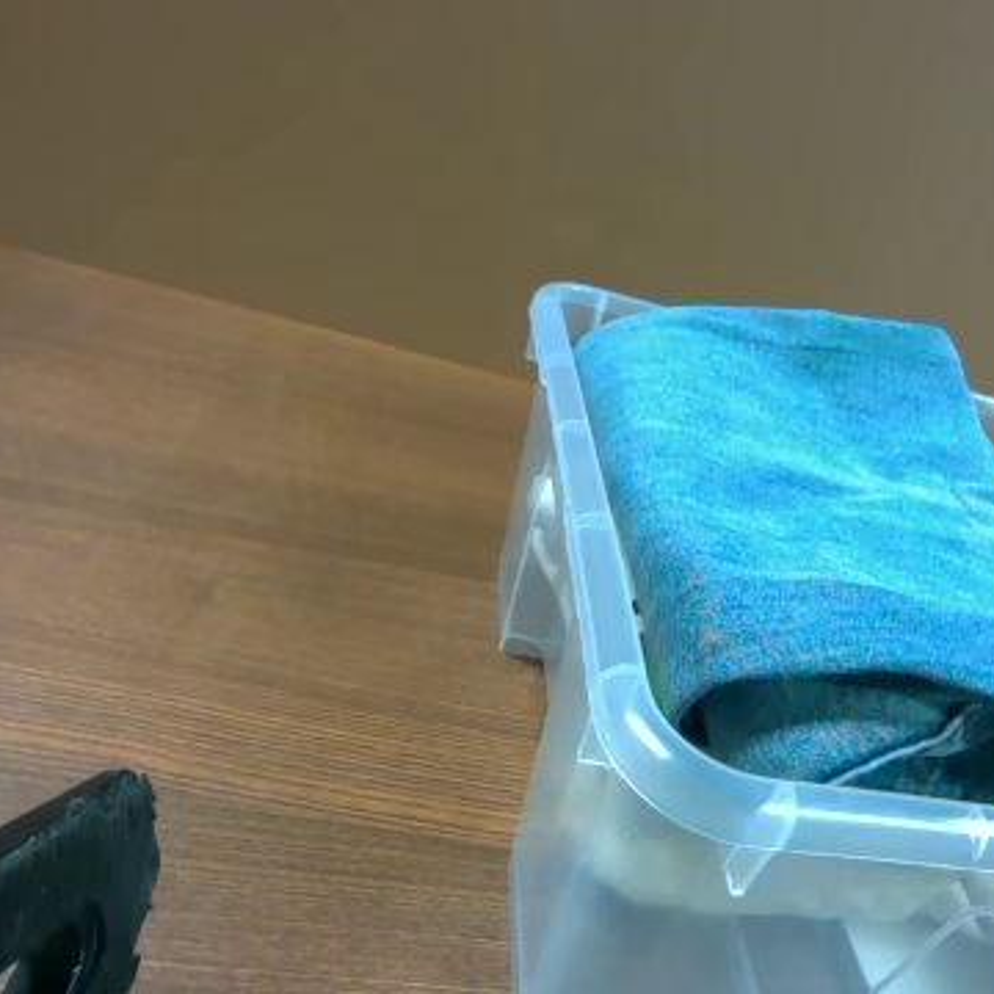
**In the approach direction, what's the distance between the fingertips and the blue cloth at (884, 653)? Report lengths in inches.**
Approximately 4.1 in.

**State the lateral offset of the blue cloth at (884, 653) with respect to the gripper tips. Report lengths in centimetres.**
Right by 6.9 cm.

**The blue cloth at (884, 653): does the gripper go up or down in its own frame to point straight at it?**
Down.

